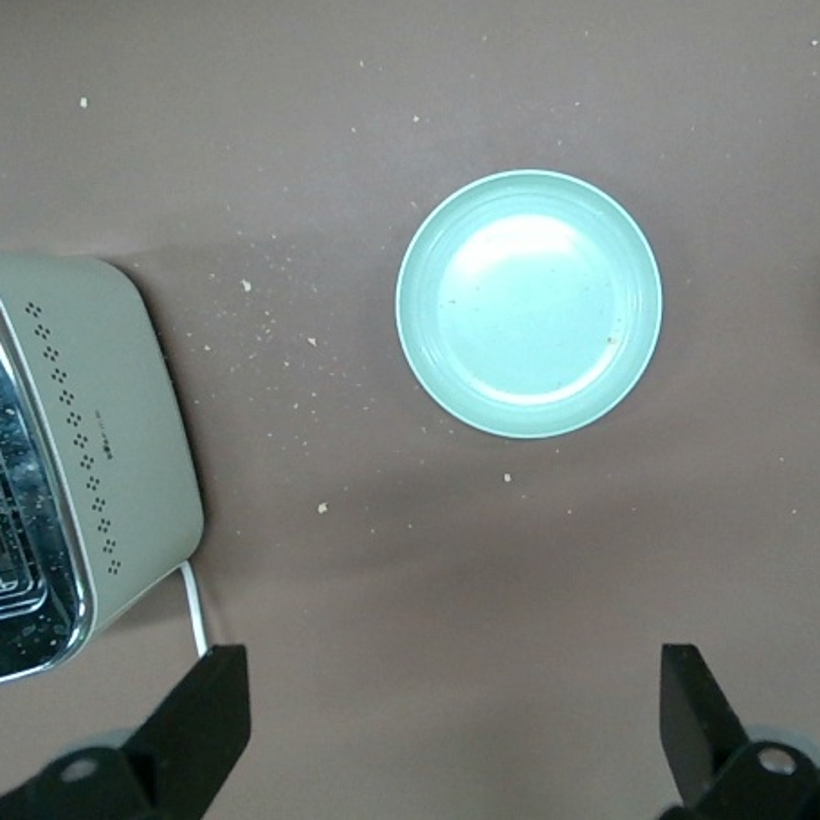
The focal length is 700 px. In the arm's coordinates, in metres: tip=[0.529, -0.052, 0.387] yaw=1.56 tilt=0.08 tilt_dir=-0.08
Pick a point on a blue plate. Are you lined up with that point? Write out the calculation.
Blue plate: at (528, 301)
Spot straight below the gripper: (491, 391)
Offset right in the image ≈ 0.030 m
Offset up in the image ≈ 0.068 m
Image right, in the arm's axes = (cos(yaw), sin(yaw)) = (cos(1.56), sin(1.56)) = (0.011, 1.000)
Image up, in the arm's axes = (-sin(yaw), cos(yaw)) = (-1.000, 0.011)
Move = offset right × image right + offset up × image up = 0.030 × (0.011, 1.000) + 0.068 × (-1.000, 0.011) = (-0.068, 0.031) m
Goal = tip + move = (0.529, -0.052) + (-0.068, 0.031) = (0.461, -0.021) m
Distance to move = √((-0.068)² + 0.031²) = 0.075 m
Lined up (within 0.02 m)? 0.075 ≥ 0.02, so no
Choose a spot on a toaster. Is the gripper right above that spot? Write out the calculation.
Toaster: at (60, 505)
Spot straight below the gripper: (491, 391)
Offset right in the image ≈ -0.235 m
Offset up in the image ≈ -0.032 m
Image right, in the arm's axes = (cos(yaw), sin(yaw)) = (cos(1.56), sin(1.56)) = (0.011, 1.000)
Image up, in the arm's axes = (-sin(yaw), cos(yaw)) = (-1.000, 0.011)
Move = offset right × image right + offset up × image up = -0.235 × (0.011, 1.000) + (-0.032) × (-1.000, 0.011) = (0.029, -0.235) m
Goal = tip + move = (0.529, -0.052) + (0.029, -0.235) = (0.558, -0.287) m
Distance to move = √(0.029² + (-0.235)²) = 0.237 m
Lined up (within 0.02 m)? 0.237 ≥ 0.02, so no
